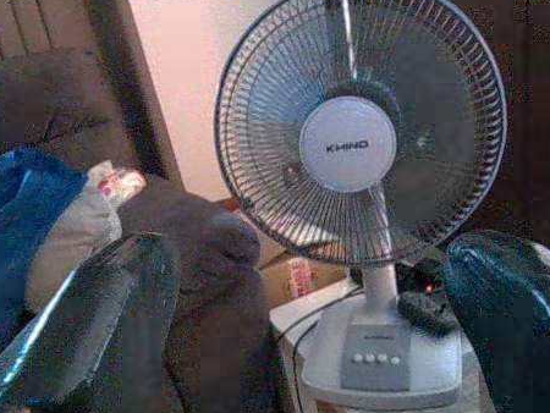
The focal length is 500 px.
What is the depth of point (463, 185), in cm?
59.5
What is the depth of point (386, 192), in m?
0.613
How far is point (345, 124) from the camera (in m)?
0.524
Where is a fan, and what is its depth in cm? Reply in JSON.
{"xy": [361, 110], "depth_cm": 51.9}
